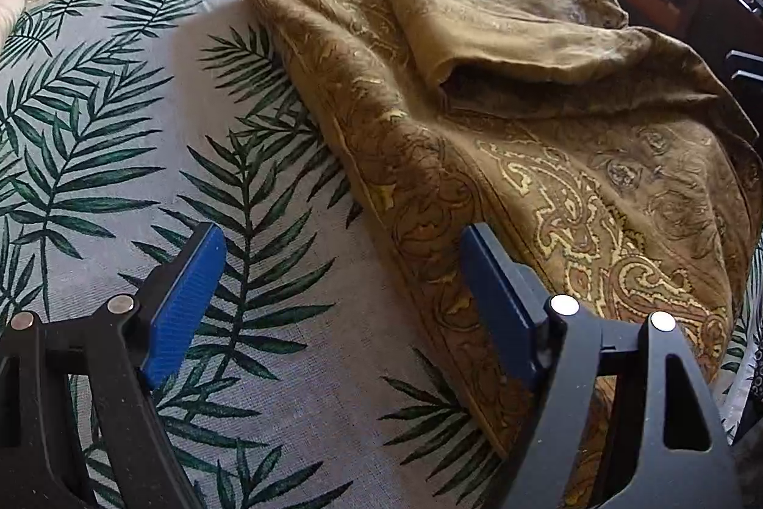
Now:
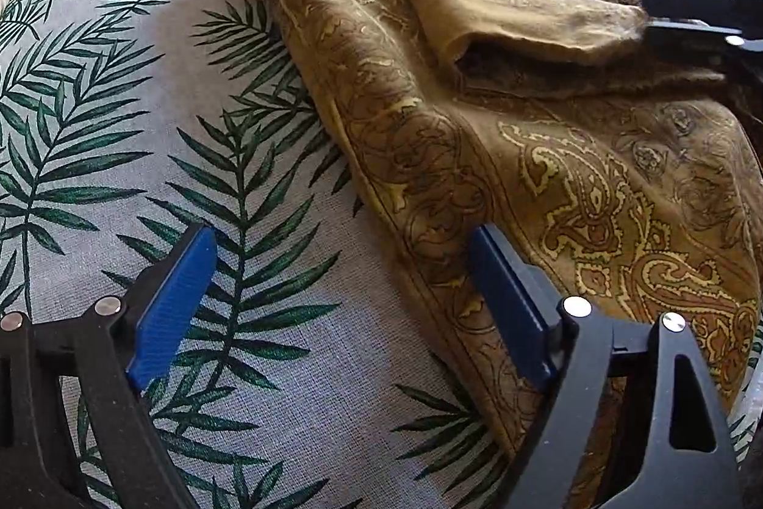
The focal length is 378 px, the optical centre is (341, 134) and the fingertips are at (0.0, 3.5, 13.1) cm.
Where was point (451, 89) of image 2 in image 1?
[436, 109]
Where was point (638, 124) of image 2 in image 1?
[613, 144]
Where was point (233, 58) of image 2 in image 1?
[238, 82]
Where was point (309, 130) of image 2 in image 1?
[308, 150]
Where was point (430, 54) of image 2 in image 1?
[419, 80]
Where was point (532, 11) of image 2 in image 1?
[515, 35]
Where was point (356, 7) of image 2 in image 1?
[350, 37]
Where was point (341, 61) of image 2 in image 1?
[337, 80]
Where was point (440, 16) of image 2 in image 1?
[427, 43]
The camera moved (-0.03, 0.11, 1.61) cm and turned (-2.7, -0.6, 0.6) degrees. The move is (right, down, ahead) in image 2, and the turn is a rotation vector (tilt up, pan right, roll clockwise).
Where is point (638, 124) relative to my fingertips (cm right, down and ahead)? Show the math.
Same point in image 1: (613, 144)
Lens distortion: too large to triangulate
Estimated depth: about 13.8 cm
Right of the camera: about 14.0 cm
Down from the camera: about -0.5 cm
Offset = (right, down, depth) - fingertips = (14.0, -0.5, 13.8) - (0.0, 3.5, 13.1) = (14.0, -4.0, 0.7) cm
Would closing now pinch that exact spot? no
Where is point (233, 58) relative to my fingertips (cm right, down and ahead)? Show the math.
Same point in image 1: (238, 82)
Lens distortion: small
Corrected for the turn = (238, 82) rotated by (2.7, 0.6, -0.6) degrees = (241, 65)
Disparity in x = 241 - 233 = 8 px, too small to triangulate
Estimated depth: about 17.0 cm
Right of the camera: about -5.1 cm
Down from the camera: about -3.6 cm
Offset = (right, down, depth) - fingertips = (-5.1, -3.6, 17.0) - (0.0, 3.5, 13.1) = (-5.1, -7.1, 3.9) cm
Would closing now pinch that exact spot? no
